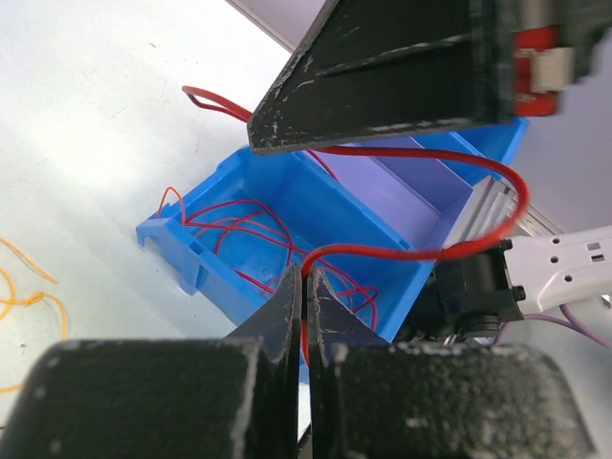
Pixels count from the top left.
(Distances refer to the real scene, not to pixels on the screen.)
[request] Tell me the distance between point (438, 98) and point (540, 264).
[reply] 27.6 centimetres
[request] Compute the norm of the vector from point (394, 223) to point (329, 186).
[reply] 17.8 centimetres
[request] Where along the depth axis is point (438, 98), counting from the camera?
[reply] 11.3 centimetres
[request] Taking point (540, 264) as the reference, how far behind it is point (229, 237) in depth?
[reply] 10.0 centimetres
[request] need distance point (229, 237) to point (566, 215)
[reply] 54.5 centimetres
